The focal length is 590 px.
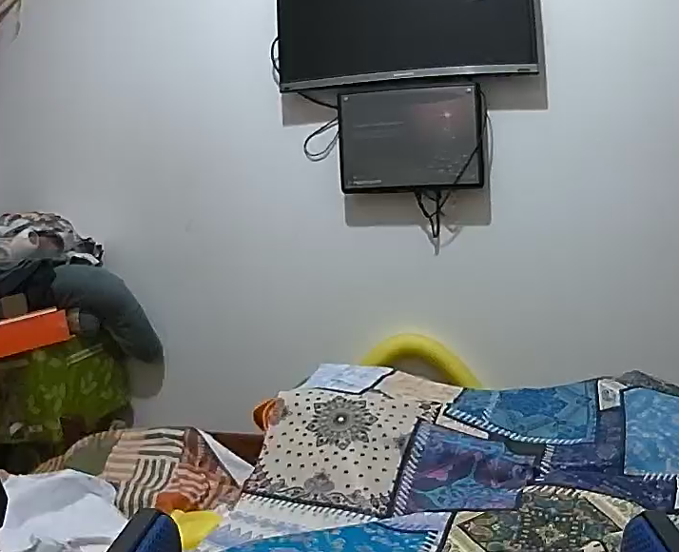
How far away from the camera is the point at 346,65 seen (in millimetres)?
1609

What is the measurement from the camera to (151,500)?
1094mm

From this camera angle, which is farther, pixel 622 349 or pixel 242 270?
pixel 242 270

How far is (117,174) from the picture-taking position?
195.9 centimetres

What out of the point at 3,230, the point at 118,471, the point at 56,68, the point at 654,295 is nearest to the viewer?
the point at 118,471

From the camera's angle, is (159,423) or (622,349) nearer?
(622,349)

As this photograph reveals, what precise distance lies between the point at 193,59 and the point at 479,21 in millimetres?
919

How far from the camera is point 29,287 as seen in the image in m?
1.644

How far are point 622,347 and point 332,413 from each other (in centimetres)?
106.0

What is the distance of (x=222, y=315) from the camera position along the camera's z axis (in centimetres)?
190.9

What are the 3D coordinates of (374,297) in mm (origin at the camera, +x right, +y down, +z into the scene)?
(103, 63, 1754)

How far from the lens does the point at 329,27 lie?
1.610m

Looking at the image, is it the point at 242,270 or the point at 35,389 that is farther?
the point at 242,270

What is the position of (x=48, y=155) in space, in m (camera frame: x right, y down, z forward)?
(-1.119, -0.492, 2.047)

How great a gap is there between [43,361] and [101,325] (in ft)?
0.834

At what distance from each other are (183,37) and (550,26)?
3.803ft

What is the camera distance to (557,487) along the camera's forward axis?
0.662 m

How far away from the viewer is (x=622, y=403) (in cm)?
89.9

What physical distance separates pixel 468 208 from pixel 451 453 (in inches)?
36.75

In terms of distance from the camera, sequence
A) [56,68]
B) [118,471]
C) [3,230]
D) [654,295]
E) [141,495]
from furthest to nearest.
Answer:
[56,68] → [3,230] → [654,295] → [118,471] → [141,495]

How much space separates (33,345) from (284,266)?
0.813 meters

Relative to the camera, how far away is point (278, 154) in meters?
1.780

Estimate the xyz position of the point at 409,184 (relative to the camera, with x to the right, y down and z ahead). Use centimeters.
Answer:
(18.8, -25.4, 159.8)
